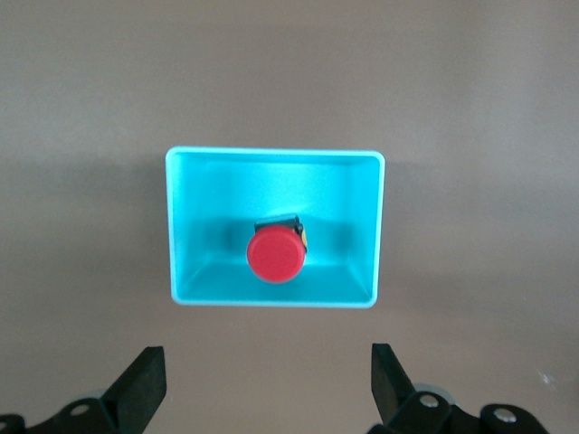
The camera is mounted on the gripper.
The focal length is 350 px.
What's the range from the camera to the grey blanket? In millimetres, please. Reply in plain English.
I don't see the grey blanket anywhere in the frame.
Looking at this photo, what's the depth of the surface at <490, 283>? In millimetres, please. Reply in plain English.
Approximately 318 mm.
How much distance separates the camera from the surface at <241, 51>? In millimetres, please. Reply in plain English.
Close to 282 mm.
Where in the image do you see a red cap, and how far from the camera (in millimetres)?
<276, 255>, 230 mm
